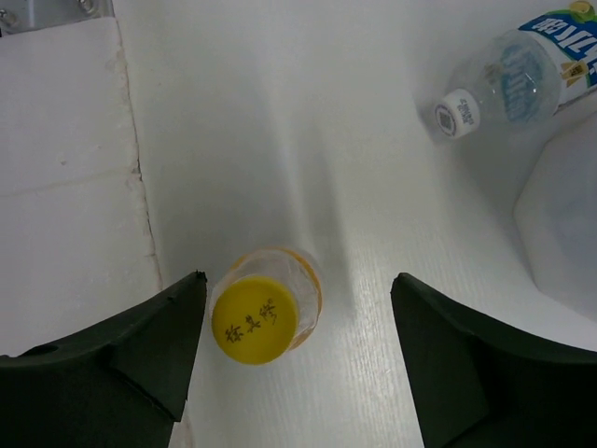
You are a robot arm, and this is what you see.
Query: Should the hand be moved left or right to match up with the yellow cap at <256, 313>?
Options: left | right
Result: left
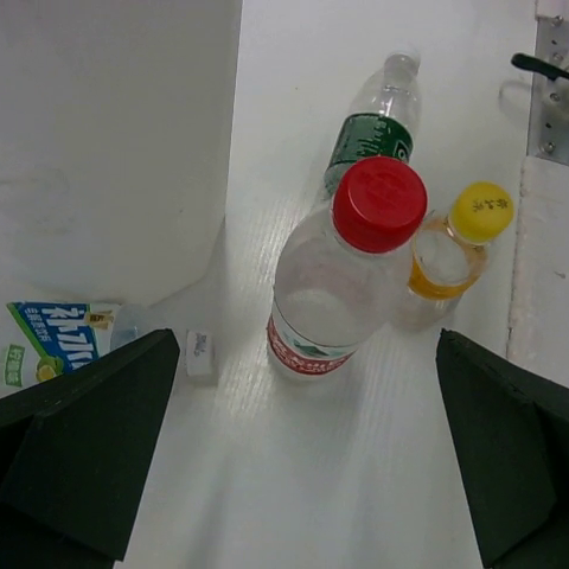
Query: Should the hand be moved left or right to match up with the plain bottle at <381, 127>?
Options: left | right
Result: right
